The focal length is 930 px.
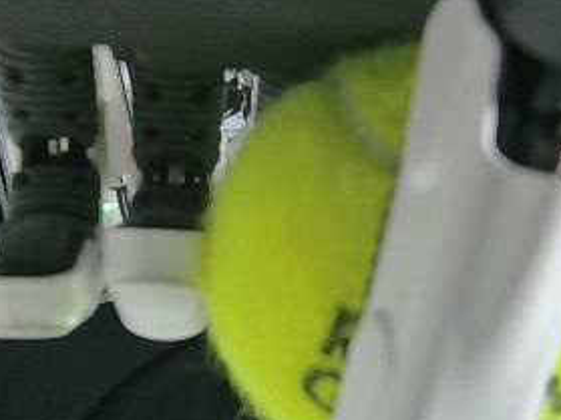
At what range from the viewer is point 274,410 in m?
0.119

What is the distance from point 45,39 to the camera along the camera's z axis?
0.104 metres

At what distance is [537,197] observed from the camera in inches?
3.03

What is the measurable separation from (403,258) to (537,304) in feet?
0.039

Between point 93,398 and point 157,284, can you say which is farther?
point 93,398

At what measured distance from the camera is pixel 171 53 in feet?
0.353

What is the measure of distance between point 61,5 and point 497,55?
0.149ft

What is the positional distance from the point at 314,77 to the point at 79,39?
2.8 cm

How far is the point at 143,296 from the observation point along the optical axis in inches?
6.40

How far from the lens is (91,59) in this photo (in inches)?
6.32

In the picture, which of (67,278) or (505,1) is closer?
(505,1)

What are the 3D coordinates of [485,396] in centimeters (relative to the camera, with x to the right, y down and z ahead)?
(1.8, 1.6, 8.2)

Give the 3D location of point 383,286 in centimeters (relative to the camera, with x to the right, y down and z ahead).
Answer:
(0.9, 0.7, 8.6)

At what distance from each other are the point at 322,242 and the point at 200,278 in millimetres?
37

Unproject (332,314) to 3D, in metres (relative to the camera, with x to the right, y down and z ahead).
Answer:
(0.006, 0.012, 0.108)

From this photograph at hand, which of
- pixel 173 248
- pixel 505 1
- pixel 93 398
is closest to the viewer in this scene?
pixel 505 1

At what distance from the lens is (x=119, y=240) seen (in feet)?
0.539

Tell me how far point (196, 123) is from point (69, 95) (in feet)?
0.076

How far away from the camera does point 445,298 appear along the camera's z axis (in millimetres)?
81

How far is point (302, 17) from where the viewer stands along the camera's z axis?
3.89 inches

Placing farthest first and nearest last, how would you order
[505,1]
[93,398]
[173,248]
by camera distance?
[93,398], [173,248], [505,1]
